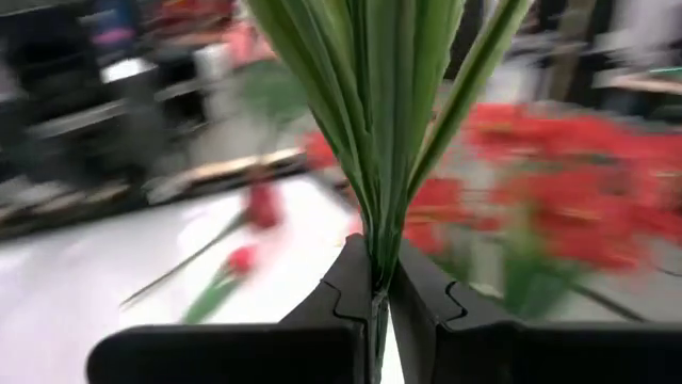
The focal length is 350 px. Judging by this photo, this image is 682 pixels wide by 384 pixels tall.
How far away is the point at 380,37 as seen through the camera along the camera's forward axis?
7.5cm

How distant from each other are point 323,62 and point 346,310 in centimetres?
5.4

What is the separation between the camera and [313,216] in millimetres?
649

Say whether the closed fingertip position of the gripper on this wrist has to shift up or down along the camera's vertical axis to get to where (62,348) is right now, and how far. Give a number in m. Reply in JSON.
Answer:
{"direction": "down", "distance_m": 0.157}

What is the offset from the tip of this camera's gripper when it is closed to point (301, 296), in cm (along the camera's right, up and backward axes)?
(-7.1, -12.0, -35.6)

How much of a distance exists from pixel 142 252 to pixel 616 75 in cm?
292.5

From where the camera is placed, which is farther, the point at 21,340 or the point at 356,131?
the point at 21,340

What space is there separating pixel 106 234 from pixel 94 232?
1.00 inches

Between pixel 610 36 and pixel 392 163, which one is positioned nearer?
pixel 392 163

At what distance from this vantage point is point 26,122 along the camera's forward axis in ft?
0.680

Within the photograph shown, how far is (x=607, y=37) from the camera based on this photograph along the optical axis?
2.230 metres

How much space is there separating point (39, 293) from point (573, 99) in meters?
2.952

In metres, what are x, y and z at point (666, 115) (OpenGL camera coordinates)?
(2.035, 0.497, -2.152)

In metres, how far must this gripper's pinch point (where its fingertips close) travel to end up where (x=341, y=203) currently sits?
0.583

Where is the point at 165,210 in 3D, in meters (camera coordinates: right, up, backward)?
(-0.346, -0.032, -0.655)

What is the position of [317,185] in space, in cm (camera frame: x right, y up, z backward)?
(-6.3, 2.0, -76.4)

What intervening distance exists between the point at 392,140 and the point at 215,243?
0.542 m

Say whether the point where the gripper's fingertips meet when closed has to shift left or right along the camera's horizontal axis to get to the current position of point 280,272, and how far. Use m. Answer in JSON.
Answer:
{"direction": "left", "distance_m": 0.106}

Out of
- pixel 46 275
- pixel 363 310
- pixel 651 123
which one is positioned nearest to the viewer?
pixel 363 310

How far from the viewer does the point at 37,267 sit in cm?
50.5

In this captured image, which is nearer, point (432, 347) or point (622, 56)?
point (432, 347)

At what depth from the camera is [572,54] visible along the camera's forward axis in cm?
231.5

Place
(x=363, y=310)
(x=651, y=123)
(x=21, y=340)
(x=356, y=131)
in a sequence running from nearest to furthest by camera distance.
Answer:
1. (x=363, y=310)
2. (x=356, y=131)
3. (x=21, y=340)
4. (x=651, y=123)

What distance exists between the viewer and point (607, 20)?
2191 millimetres

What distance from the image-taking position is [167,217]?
636mm

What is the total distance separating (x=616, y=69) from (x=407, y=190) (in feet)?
9.747

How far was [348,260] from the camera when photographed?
0.084 m
